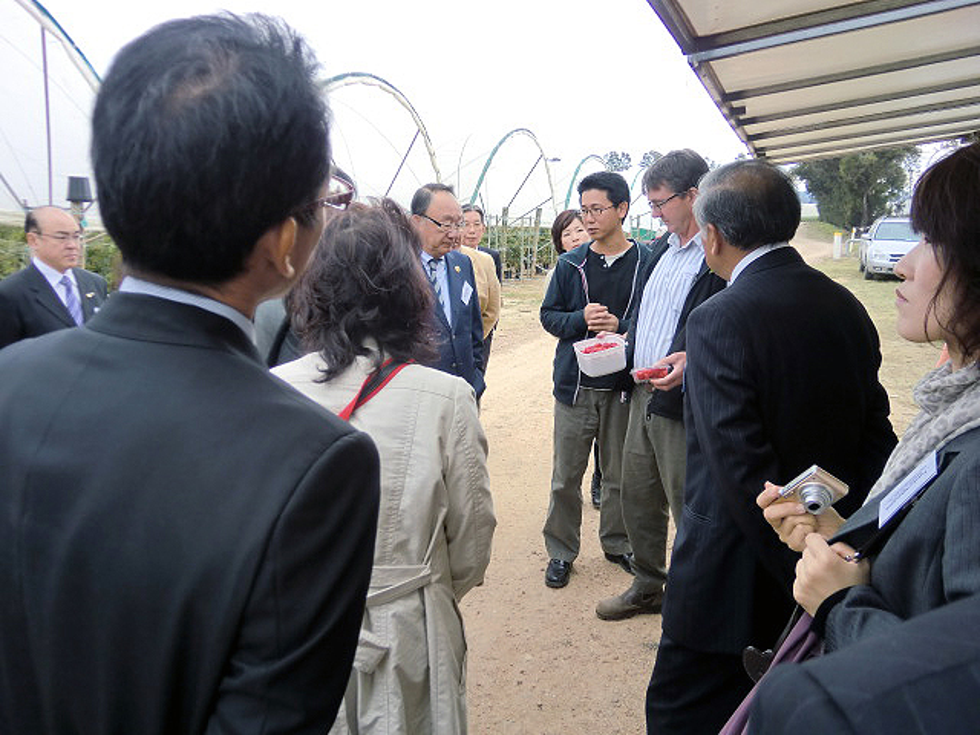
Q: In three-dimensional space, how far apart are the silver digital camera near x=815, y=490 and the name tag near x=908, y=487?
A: ~7.7 inches
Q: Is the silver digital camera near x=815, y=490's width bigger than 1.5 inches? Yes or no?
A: yes
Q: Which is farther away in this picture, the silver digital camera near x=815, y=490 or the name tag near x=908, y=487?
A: the silver digital camera
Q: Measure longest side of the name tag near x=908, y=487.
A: Looks like 3.9 inches.
